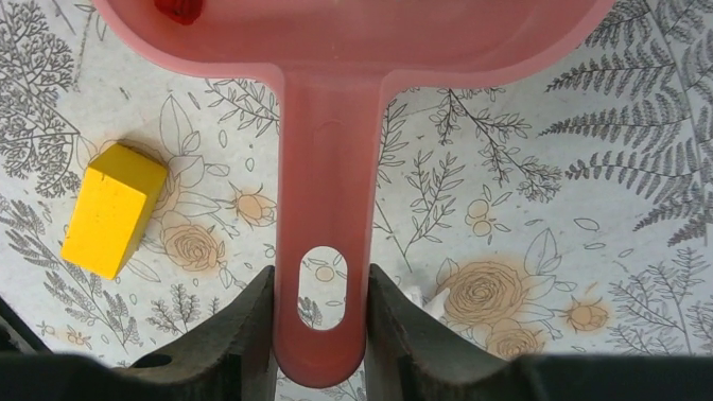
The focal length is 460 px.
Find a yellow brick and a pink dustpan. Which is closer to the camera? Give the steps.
Yellow brick: at (123, 179), depth ≈ 17.9 cm
Pink dustpan: at (340, 41), depth ≈ 13.5 cm
Comparison: 13.5 < 17.9
Closer to the camera: pink dustpan
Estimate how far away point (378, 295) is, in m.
0.111
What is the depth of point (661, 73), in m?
0.171
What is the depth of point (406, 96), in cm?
18.0
